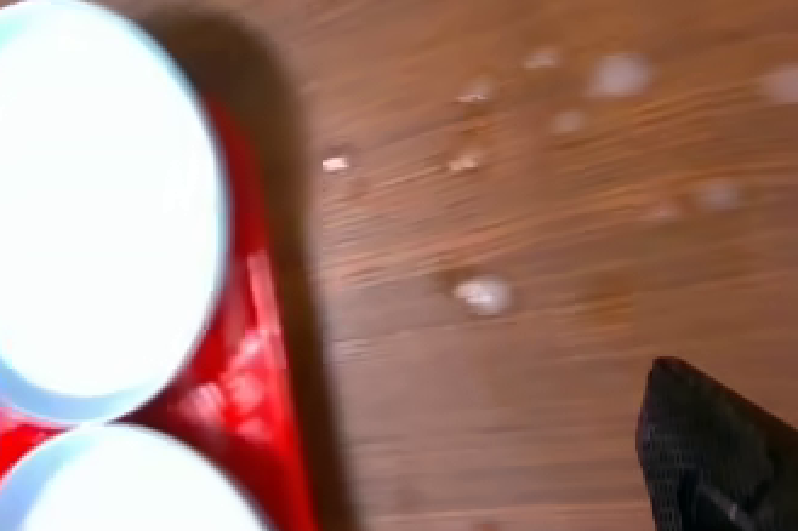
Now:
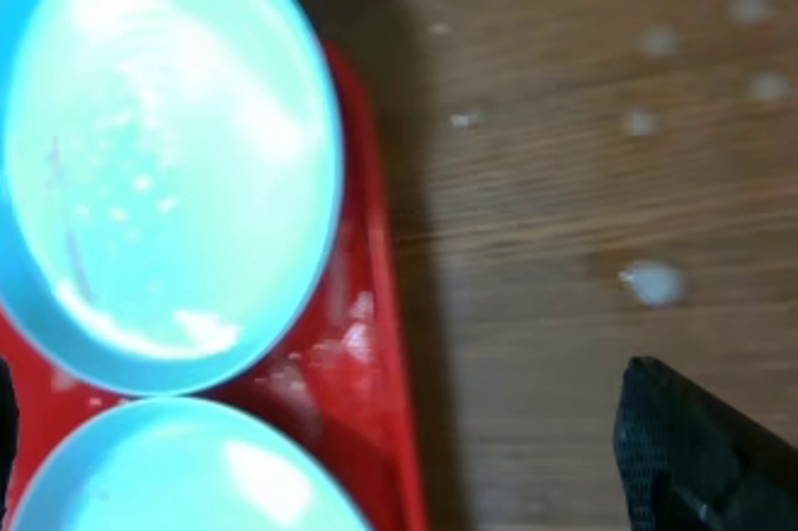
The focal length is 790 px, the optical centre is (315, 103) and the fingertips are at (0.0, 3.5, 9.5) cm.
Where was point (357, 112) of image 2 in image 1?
[242, 163]
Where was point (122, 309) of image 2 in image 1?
[52, 353]
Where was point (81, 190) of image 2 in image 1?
[13, 250]
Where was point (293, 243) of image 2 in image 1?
[191, 282]
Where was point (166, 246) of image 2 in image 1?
[86, 294]
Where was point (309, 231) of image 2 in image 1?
[203, 270]
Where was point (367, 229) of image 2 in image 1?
[256, 264]
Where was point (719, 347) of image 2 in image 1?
[539, 345]
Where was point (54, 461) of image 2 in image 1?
[3, 489]
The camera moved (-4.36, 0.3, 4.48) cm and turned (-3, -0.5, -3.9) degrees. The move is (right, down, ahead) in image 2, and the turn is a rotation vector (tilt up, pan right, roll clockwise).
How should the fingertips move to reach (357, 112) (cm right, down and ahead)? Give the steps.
Match in image 1: (242, 163)
Lens distortion: small
Without the rotation = (242, 163) rotated by (3, 0.5, 3.9) degrees = (247, 117)
Parallax in x = 247 - 357 = -110 px
Pixels from centre = 247 - 315 = -68 px
Depth = (focal length · move right - pixels from centre · move ahead) / parallax = (790 · (-4.36) - (-68) · 4.48) / (-110) = (-3444.4 - (-304.64)) / (-110) = -3139.76 / (-110) = 28.5 cm
Right of the camera = (x - centre x) · depth / focal length = (357 - 315) · 28.5 / 790 = 1.5 cm
Down from the camera = (y - centre y) · depth / focal length = (112 - 103) · 28.5 / 790 = 0.3 cm
Offset = (right, down, depth) - fingertips = (1.5, 0.3, 28.5) - (0.0, 3.5, 9.5) = (1.5, -3.2, 19.0) cm
Between the fingers? no
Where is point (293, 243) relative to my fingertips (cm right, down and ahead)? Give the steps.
Match in image 1: (191, 282)
Lens distortion: small
Without the rotation = (191, 282) rotated by (3, 0.5, 3.9) degrees = (189, 230)
Parallax in x = 189 - 293 = -104 px
Pixels from centre = 189 - 315 = -126 px
Depth = (focal length · move right - pixels from centre · move ahead) / parallax = (790 · (-4.36) - (-126) · 4.48) / (-104) = (-3444.4 - (-564.48)) / (-104) = -2879.92 / (-104) = 27.7 cm
Right of the camera = (x - centre x) · depth / focal length = (293 - 315) · 27.7 / 790 = -0.8 cm
Down from the camera = (y - centre y) · depth / focal length = (243 - 103) · 27.7 / 790 = 4.9 cm
Offset = (right, down, depth) - fingertips = (-0.8, 4.9, 27.7) - (0.0, 3.5, 9.5) = (-0.8, 1.4, 18.2) cm
Between the fingers? no
